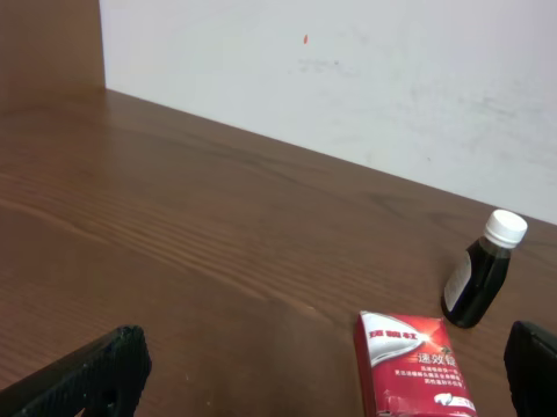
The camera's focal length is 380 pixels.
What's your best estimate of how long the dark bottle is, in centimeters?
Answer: Approximately 11.5 cm.
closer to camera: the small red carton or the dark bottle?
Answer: The small red carton.
